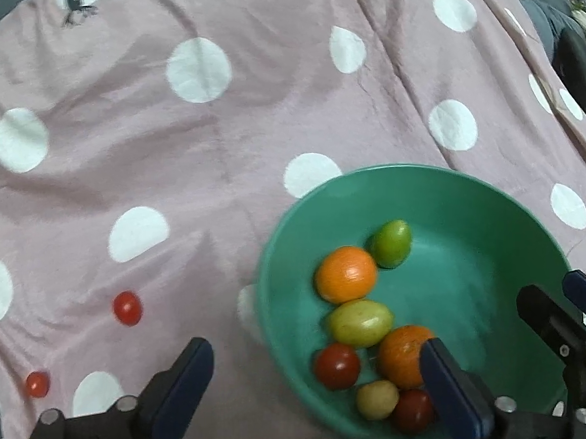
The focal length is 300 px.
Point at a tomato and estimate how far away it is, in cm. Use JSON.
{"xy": [337, 365], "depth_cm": 18.2}
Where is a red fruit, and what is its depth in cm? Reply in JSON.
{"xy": [127, 307], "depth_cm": 22.4}
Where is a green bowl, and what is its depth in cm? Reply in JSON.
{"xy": [479, 247], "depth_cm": 23.8}
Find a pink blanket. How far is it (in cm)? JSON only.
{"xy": [127, 136], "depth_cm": 23.2}
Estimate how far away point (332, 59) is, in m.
0.318
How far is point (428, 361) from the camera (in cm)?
10.1
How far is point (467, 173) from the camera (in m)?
0.329
